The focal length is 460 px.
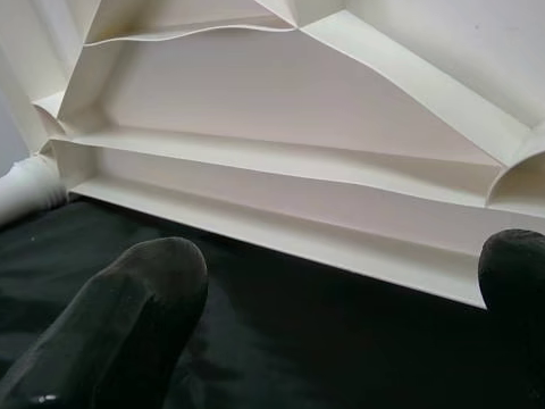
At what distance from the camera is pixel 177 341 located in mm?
81

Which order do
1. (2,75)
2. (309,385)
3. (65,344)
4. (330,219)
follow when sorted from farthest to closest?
(2,75), (330,219), (309,385), (65,344)

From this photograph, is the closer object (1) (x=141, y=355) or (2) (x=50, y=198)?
(1) (x=141, y=355)

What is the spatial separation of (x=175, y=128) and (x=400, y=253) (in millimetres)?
199

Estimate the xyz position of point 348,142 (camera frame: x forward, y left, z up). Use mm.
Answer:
(246, -41, 33)

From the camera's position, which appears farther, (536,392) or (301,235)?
(301,235)

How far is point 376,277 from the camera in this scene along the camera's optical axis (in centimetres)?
25.3

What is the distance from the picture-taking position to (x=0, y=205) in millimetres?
444

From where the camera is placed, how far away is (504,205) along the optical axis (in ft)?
0.576

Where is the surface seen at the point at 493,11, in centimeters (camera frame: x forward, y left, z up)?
(17.3, -8.5, 7.4)

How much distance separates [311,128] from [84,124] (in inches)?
9.31

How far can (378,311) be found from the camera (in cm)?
23.2

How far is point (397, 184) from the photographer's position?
210 mm

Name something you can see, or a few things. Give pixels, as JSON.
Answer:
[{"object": "tabletop", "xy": [312, 99]}]

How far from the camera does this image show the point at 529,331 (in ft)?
0.253

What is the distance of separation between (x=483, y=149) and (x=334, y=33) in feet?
0.263

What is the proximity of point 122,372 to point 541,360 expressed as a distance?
0.067m

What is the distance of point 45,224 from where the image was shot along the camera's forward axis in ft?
1.423
